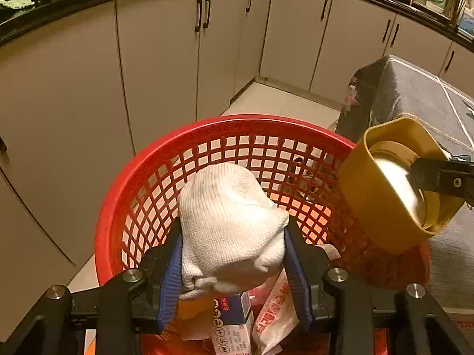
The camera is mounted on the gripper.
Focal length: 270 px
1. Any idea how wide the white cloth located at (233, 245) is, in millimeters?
39mm
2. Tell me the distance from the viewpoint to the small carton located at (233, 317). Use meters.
0.194m
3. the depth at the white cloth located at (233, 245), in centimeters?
9.0cm
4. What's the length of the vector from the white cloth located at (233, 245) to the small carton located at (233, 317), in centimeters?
14.8cm
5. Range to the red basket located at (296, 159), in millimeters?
239mm
